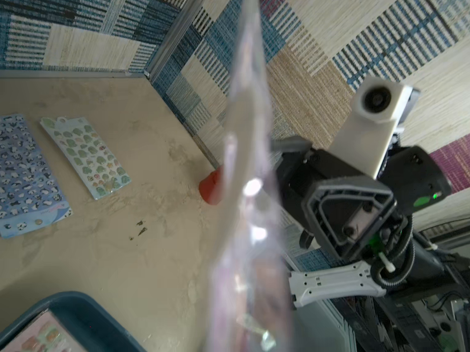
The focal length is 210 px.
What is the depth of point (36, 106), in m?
0.44
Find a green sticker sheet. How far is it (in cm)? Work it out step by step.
Location: (101, 172)
Endpoints: (61, 117), (114, 190)
Span in pixels = √((114 - 61)² + (190 - 117)²) = 90 px
Actual span ≈ 19.7 cm
Depth = focal length · actual span / span in pixels = 210 · 19.7 / 90 = 46.0 cm
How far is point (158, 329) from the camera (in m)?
0.39
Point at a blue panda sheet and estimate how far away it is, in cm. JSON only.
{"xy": [27, 204], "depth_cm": 34.5}
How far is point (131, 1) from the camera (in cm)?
53.4
